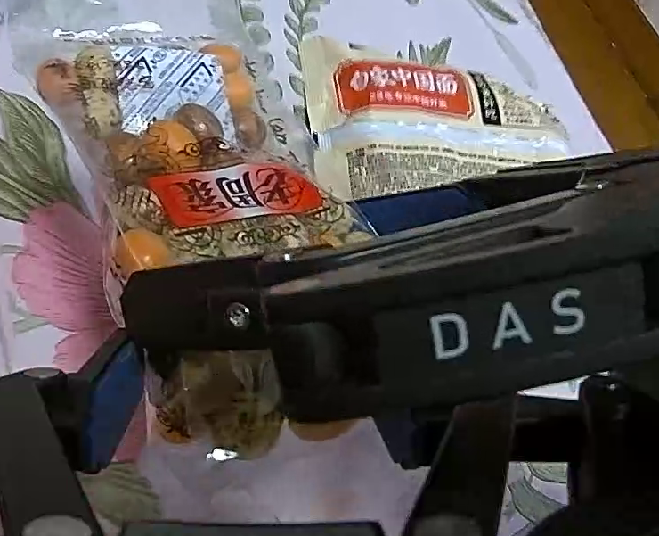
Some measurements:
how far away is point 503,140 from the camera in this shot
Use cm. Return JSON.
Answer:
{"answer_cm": 35.8}
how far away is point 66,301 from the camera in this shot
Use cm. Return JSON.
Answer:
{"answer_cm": 26.0}
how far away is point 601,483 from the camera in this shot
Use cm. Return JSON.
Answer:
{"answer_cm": 7.3}
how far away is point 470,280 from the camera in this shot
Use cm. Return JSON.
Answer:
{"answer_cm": 9.2}
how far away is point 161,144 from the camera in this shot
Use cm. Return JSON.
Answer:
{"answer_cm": 18.6}
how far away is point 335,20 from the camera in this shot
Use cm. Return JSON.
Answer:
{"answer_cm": 40.2}
